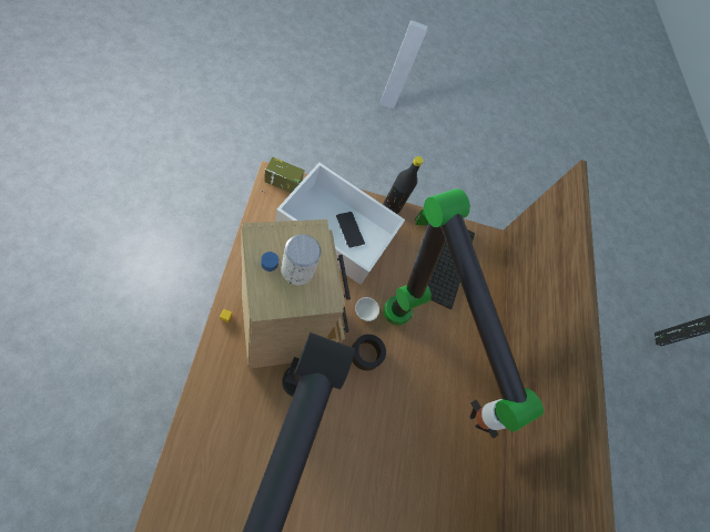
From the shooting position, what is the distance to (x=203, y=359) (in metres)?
1.355

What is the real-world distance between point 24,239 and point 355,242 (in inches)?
67.00

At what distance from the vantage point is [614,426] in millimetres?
2463

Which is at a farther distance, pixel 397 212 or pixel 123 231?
pixel 123 231

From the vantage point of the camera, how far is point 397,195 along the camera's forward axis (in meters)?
1.621

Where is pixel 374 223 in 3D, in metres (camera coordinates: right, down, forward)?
(0.075, -0.165, 1.694)

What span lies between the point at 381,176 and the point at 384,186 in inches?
2.99

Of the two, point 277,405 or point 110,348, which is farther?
point 110,348

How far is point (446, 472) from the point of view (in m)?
1.383

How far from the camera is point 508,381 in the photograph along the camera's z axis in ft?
3.514

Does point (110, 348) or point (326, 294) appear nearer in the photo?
point (326, 294)

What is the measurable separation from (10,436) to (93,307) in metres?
0.606

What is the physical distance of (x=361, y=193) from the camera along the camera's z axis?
1.597m

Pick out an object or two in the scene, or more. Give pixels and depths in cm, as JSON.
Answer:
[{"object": "box", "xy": [283, 175], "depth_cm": 159.9}, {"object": "can", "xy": [300, 259], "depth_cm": 88.0}, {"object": "bowl", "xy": [367, 308], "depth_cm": 154.3}]

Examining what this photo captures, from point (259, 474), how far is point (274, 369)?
0.993ft

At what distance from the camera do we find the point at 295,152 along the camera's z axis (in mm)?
2727

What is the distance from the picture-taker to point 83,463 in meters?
1.838

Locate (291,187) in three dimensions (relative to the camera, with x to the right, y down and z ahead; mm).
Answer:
(-238, -292, 1638)
